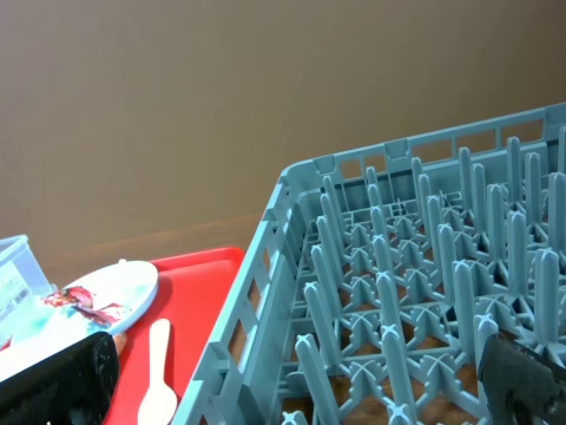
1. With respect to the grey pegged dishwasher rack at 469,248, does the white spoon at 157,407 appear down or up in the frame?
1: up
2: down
2
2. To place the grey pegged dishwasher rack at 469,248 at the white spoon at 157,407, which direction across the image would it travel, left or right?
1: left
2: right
1
